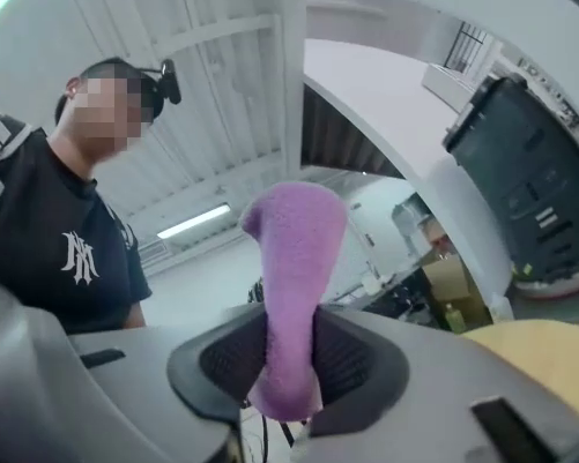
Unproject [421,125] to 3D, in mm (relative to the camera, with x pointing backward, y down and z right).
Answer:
(-981, -770, 984)

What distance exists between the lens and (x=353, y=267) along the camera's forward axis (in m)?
3.447

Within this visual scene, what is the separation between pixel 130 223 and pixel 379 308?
124.48 inches

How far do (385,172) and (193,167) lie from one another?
2.882 metres

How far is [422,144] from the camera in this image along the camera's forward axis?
90.2cm

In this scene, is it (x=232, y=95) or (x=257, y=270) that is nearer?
(x=232, y=95)

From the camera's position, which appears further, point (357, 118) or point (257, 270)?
point (257, 270)

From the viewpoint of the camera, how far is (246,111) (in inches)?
63.87

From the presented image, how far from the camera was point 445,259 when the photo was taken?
838 mm

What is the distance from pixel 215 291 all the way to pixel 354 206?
3623mm

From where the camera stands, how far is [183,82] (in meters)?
1.058

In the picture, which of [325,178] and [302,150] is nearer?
[302,150]

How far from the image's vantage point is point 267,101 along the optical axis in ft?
5.262

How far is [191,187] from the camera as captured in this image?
86.87 inches

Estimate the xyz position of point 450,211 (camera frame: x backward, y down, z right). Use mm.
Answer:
(-728, -88, 845)

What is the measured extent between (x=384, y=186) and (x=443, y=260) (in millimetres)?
3832

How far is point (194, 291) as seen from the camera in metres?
3.395
